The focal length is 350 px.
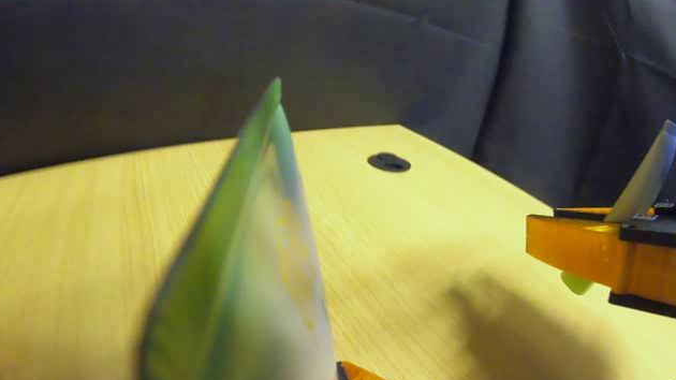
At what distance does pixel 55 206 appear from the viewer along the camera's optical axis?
0.23m

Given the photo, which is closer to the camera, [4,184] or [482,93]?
[4,184]

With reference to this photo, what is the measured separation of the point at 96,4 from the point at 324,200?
11.92 inches

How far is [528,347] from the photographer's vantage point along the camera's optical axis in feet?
0.61

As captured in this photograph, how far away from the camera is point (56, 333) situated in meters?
0.13

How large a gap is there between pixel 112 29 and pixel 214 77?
0.412 feet

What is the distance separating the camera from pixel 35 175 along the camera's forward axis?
0.26 metres

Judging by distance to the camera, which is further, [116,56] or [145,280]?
[116,56]

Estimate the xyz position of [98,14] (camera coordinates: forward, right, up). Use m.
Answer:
(0.215, -0.206, 0.187)

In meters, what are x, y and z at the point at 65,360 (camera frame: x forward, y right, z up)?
(0.116, -0.140, -0.101)

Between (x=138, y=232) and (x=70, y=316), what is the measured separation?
9.7 cm

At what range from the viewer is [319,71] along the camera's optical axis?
15.81 inches

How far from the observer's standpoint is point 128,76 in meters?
0.27

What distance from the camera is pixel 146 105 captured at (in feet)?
0.98

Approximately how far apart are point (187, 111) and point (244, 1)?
14.7 centimetres

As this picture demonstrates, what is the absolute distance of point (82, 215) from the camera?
22.8 cm

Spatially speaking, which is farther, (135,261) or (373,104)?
(373,104)

